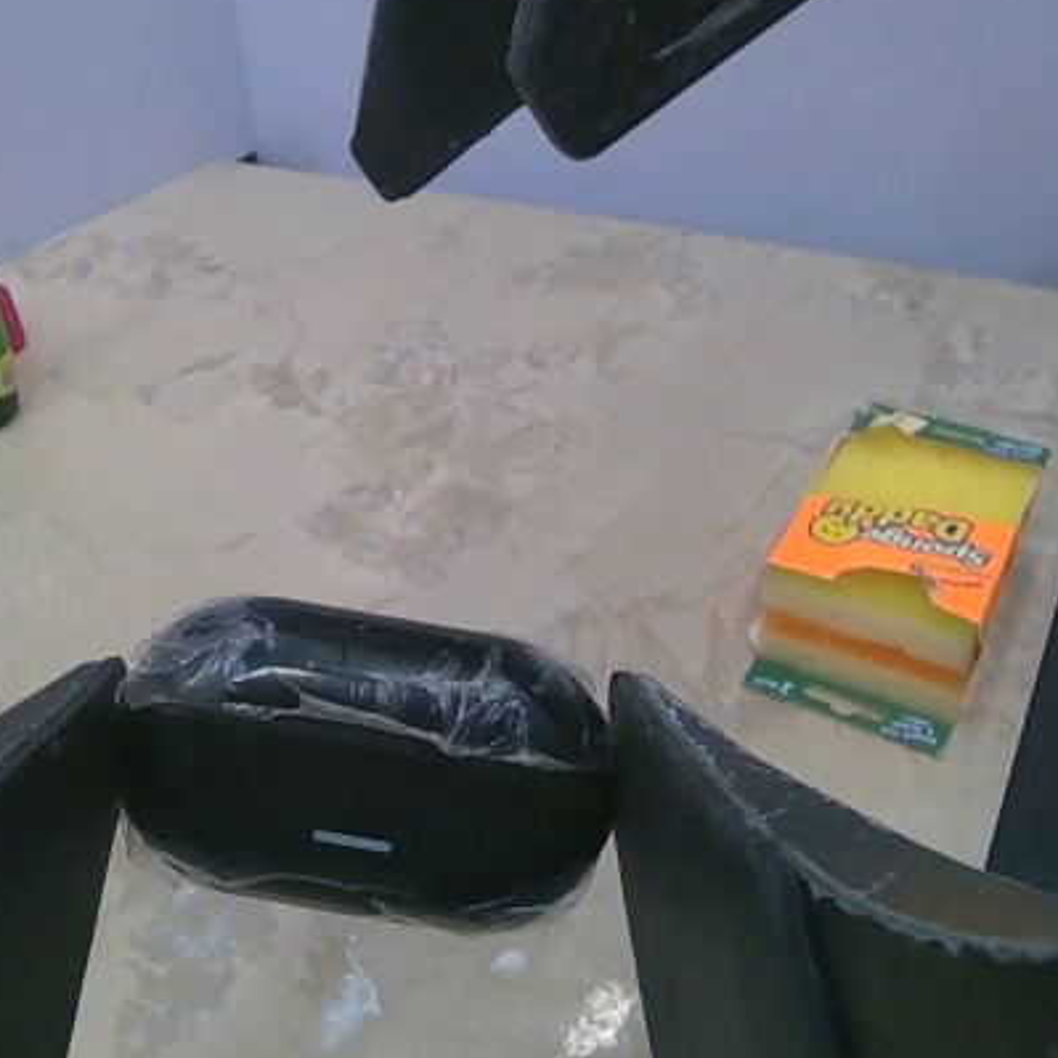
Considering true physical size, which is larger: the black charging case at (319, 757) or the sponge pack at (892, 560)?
the sponge pack
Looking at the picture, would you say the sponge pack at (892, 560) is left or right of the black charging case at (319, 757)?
right
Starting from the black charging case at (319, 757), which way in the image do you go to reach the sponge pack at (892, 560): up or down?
up
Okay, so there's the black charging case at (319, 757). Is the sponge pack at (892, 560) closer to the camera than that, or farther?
farther
